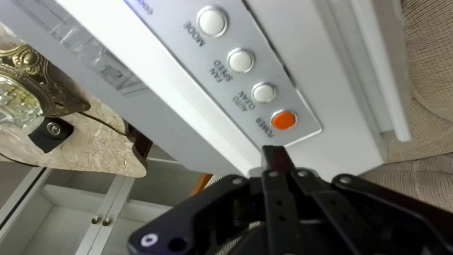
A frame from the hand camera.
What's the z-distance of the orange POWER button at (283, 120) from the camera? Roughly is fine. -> Approximately 7 inches.
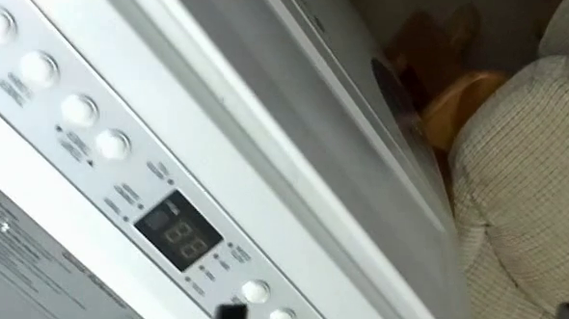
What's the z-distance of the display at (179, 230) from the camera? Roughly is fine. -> Approximately 14 inches.
